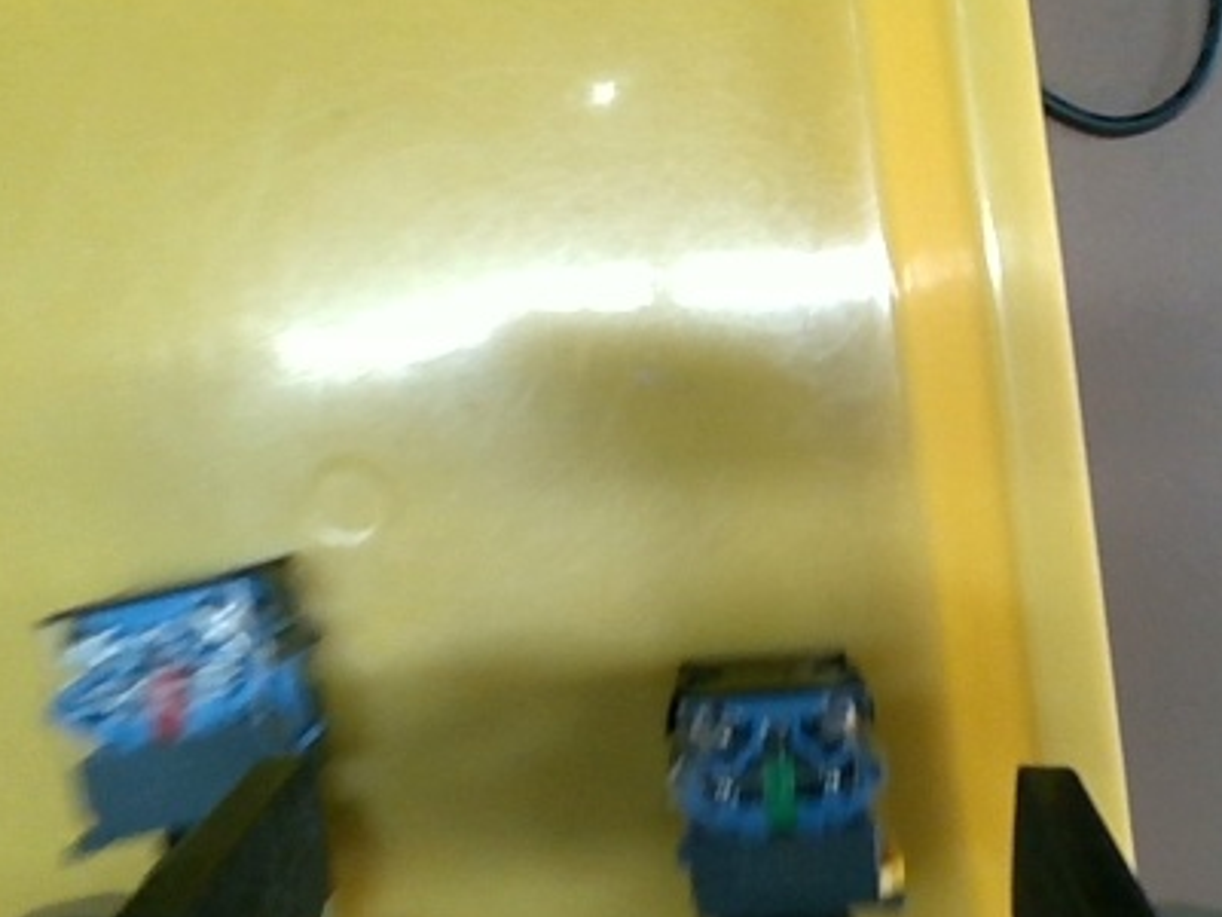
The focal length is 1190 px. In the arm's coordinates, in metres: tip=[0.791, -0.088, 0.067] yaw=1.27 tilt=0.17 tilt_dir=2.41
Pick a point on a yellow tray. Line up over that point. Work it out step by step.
Yellow tray: pixel (426, 132)
Spot straight below the gripper: (675, 714)
Gap right in the image ≈ -0.046 m
Gap up in the image ≈ 0.106 m
Image right, in the arm's axes = (cos(yaw), sin(yaw)) = (cos(1.27), sin(1.27)) = (0.296, 0.955)
Image up, in the arm's axes = (-sin(yaw), cos(yaw)) = (-0.955, 0.296)
Move = gap right × image right + gap up × image up = -0.046 × (0.296, 0.955) + 0.106 × (-0.955, 0.296) = (-0.115, -0.013) m
Goal = tip + move = (0.791, -0.088) + (-0.115, -0.013) = (0.676, -0.101) m
Distance to move = √((-0.115)² + (-0.013)²) = 0.116 m
Lined up to begin with (within 0.02 m)? 0.116 ≥ 0.02, so no
